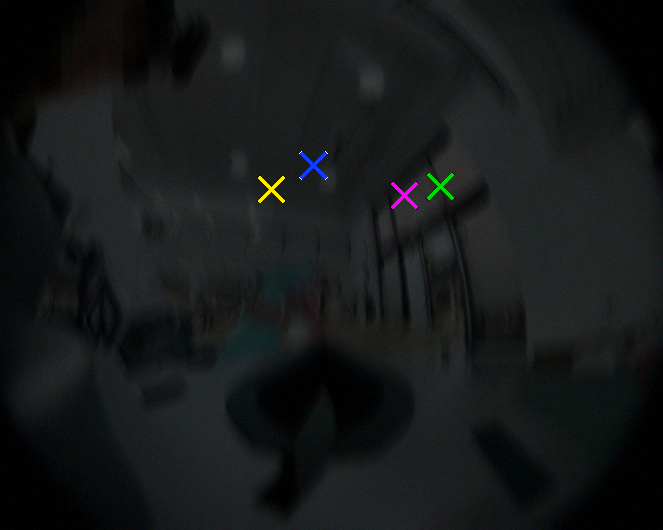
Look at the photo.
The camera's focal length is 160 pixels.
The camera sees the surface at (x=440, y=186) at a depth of 2.69 m.
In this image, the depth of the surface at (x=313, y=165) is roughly 4.03 m.
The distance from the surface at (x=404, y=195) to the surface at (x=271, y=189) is 3.84 m.
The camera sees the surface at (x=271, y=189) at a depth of 4.39 m.
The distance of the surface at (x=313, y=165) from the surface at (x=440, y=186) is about 3.31 m.
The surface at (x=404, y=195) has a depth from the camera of 3.79 m.
